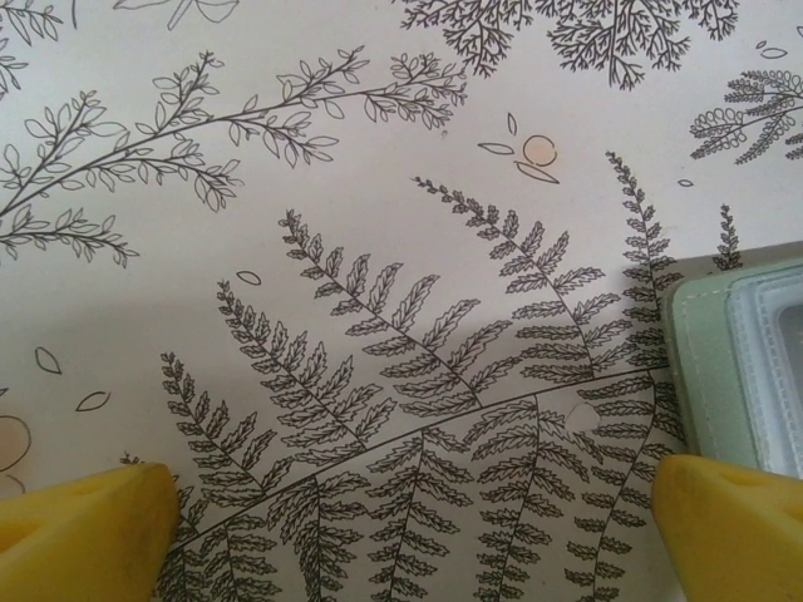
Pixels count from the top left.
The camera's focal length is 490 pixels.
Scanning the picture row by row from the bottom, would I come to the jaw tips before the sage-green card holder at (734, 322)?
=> yes
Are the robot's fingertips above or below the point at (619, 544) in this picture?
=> above
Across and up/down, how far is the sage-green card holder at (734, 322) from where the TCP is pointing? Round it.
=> 0.07 m to the right; 0.02 m up
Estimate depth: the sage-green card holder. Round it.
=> approx. 0.10 m
